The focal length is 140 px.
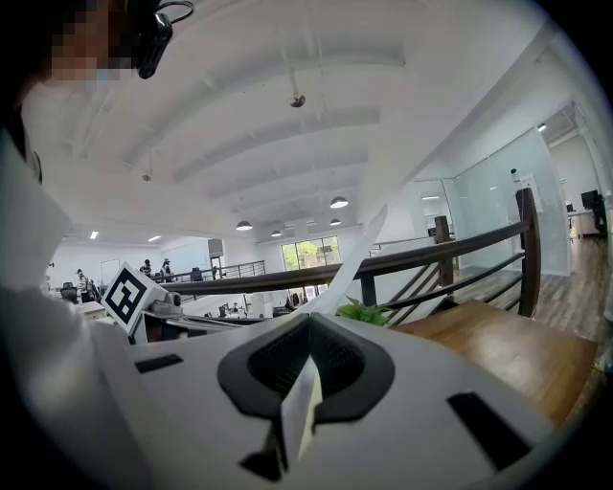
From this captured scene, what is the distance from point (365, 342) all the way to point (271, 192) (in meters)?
5.23

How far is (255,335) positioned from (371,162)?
15.132ft

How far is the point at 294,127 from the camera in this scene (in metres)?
2.57

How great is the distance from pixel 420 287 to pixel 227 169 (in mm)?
5006

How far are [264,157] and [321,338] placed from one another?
13.287ft

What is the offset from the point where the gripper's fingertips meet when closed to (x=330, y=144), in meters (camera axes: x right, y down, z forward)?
(0.560, -2.508, 3.047)

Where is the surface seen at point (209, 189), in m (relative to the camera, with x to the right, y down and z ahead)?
(-3.154, -1.763, 3.932)

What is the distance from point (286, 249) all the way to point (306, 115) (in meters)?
4.87

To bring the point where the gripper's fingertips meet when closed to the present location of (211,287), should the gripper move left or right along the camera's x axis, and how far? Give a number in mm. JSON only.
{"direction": "left", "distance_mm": 494}

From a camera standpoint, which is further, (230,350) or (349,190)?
(349,190)

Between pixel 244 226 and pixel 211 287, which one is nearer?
pixel 211 287

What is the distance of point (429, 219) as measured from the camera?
9.664 ft

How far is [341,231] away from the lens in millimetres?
5930

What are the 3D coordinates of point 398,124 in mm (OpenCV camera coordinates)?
(1646, -2180, 1939)

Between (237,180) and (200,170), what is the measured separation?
1077 mm

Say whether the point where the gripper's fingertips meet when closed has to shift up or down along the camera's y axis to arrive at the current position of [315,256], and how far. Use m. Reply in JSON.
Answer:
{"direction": "down", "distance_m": 0.436}

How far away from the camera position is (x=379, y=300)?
6.703ft

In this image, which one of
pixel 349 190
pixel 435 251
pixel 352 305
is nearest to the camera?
pixel 352 305

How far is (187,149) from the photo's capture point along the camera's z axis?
2.37 metres

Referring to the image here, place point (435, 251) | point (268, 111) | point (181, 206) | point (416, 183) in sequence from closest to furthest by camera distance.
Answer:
1. point (435, 251)
2. point (268, 111)
3. point (416, 183)
4. point (181, 206)

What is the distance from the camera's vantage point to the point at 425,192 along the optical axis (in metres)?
2.97

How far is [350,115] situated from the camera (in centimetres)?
235.4

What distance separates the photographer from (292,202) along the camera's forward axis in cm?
533.8

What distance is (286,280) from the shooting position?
1.975 feet

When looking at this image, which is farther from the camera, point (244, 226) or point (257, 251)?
point (257, 251)

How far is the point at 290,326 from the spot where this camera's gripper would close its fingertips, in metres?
0.02

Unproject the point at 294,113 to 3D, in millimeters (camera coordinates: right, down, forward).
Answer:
(-269, -2522, 2226)
